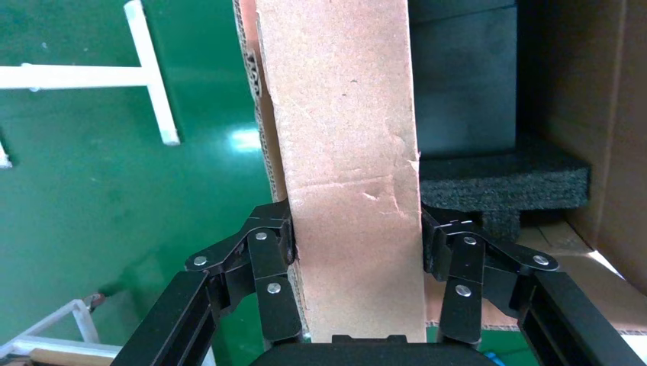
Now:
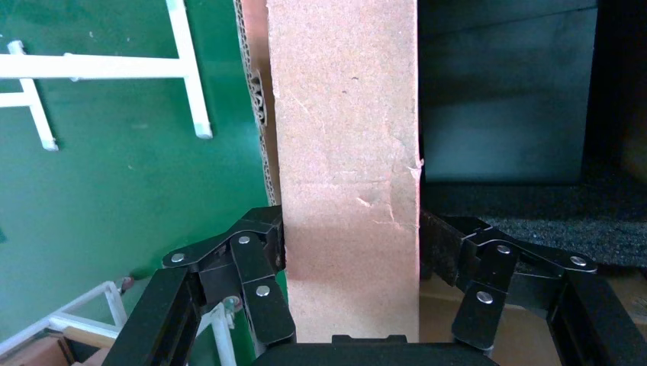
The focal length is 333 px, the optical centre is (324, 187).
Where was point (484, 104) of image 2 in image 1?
[433, 89]
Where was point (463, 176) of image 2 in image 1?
hidden
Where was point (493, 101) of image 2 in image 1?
[440, 86]
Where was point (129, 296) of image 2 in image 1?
[102, 313]
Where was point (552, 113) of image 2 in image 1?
[488, 94]
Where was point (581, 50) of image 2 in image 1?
[505, 40]
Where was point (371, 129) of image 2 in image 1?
moved
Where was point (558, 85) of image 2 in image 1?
[490, 70]
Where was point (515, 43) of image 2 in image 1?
[453, 35]
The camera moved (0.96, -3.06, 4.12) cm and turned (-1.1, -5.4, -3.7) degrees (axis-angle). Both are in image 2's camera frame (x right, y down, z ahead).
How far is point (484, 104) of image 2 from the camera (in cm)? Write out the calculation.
Same point in image 1: (433, 89)
Lens distortion: small
Without the rotation = (433, 89) rotated by (1.1, 5.4, 3.7) degrees = (476, 87)
Shift in y = 87 - 104 = -17 px
Pixels from centre = 87 - 187 = -100 px
Depth = (focal length * move down - pixels from centre * move ahead) / shift = (333 * (-3.06) - (-100) * 4.12) / (-17) = (-1018.98 - (-412)) / (-17) = -606.98 / (-17) = 35.7 cm
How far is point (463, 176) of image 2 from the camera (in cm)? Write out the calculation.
Same point in image 1: hidden, so can't triangulate
Estimated depth ~ 39.6 cm
